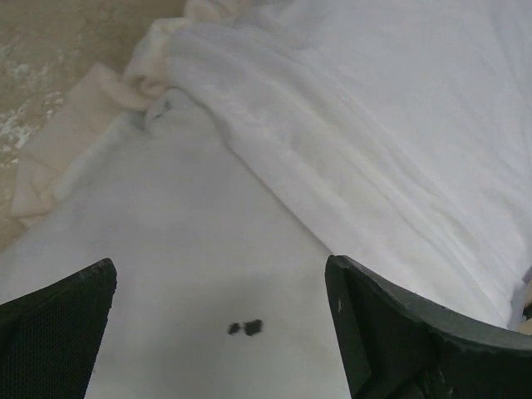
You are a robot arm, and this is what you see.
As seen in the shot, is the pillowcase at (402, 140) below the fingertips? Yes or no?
No
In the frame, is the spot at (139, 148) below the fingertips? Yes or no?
No
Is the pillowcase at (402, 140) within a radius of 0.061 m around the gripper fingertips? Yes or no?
No
